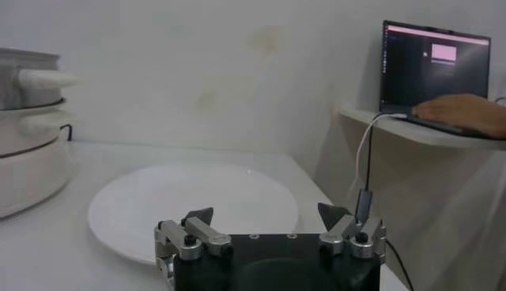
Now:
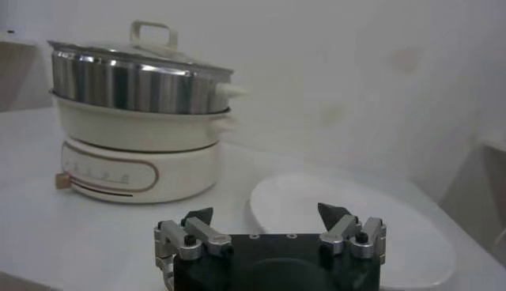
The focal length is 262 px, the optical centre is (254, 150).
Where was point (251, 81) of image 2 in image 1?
[113, 69]
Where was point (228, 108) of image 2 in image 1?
[61, 100]
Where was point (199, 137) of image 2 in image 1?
[11, 138]
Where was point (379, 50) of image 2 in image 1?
[242, 31]
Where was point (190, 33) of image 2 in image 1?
[22, 13]
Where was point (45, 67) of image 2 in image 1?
out of view
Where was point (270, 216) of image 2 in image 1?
[120, 214]
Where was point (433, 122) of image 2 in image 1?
[299, 98]
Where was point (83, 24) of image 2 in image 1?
out of view
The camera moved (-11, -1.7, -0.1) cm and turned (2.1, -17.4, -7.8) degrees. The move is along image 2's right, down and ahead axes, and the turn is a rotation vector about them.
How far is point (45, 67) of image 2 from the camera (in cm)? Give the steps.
Same point in image 1: out of view, so can't triangulate
Depth ≈ 88.9 cm
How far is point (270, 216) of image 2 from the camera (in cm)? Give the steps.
Same point in image 1: (120, 214)
Lens distortion: small
With the camera's turn undone = (120, 214) rotated by (-2.1, 17.4, 7.8) degrees = (201, 205)
Shift in x = 201 − 270 = -69 px
Pixels from centre = 201 − 254 = -53 px
Depth = (focal length × move right − pixels from centre × move ahead) / shift = (262 × (-11) − (-53) × (-0.1)) / (-69) = (-2882 − 5.3) / (-69) = -2887.3 / (-69) = 41.8 cm
